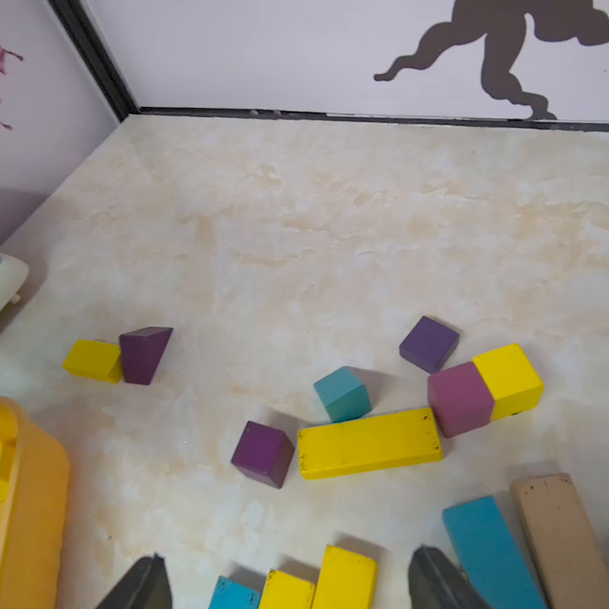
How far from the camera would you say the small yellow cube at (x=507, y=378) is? 24.5 cm
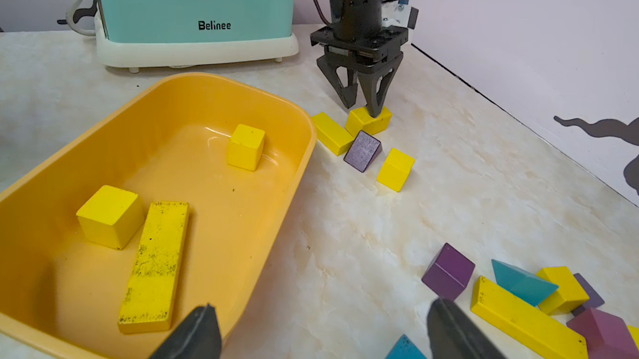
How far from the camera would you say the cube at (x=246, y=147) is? 31.8 cm
